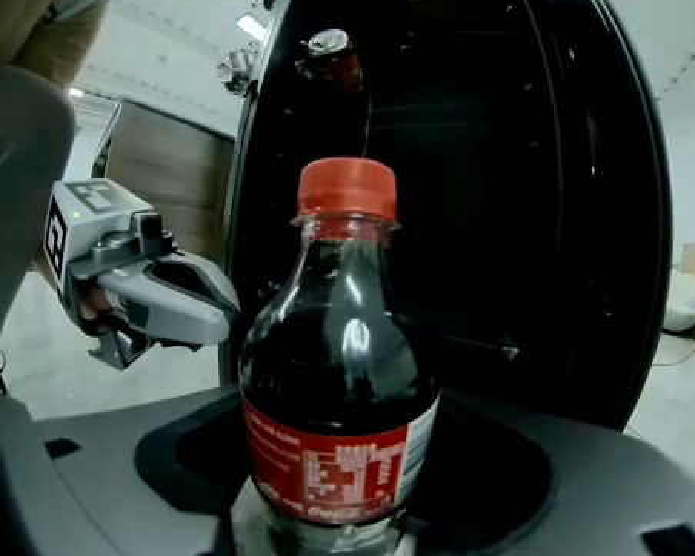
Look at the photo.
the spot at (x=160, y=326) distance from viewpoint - 12 centimeters
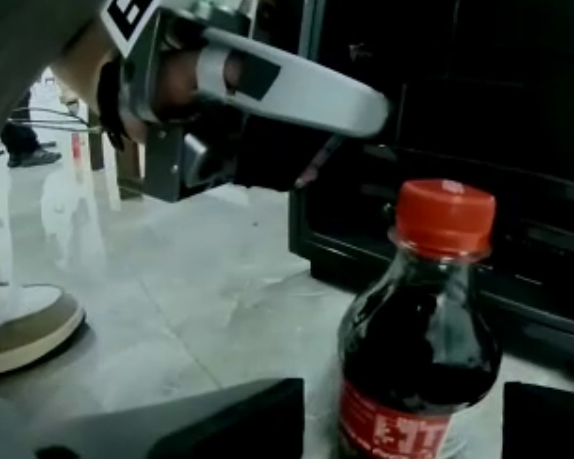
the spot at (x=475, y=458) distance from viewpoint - 11 centimeters
